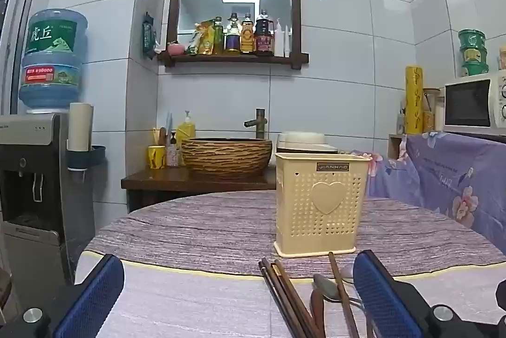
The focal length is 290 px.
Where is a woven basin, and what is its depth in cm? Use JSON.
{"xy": [215, 155], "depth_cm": 105.6}
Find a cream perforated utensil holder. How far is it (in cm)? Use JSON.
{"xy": [319, 189], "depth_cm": 40.7}
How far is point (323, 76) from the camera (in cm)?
141.5
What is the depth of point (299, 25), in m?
1.35
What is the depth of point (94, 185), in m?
1.11
